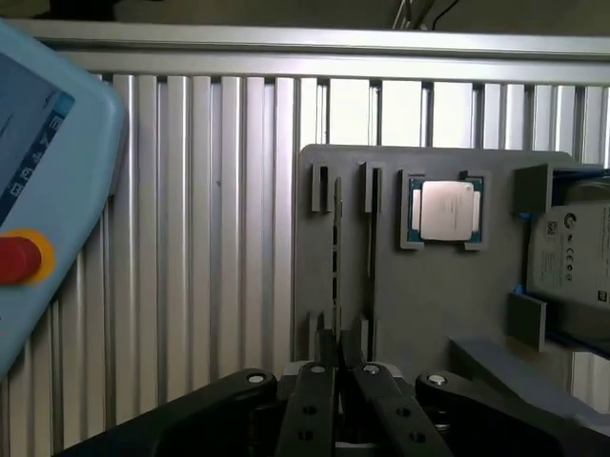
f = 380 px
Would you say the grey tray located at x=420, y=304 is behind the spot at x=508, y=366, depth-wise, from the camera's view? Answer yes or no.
yes

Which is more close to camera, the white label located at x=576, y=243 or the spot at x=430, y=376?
The spot at x=430, y=376 sits closer.

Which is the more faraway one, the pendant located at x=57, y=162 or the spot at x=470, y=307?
Farther: the spot at x=470, y=307

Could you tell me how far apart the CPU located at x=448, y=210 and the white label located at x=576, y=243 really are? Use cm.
The distance is about 7.8 cm.

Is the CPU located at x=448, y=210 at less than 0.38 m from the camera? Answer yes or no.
yes

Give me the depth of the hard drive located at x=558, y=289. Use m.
I'd say 0.245 m.

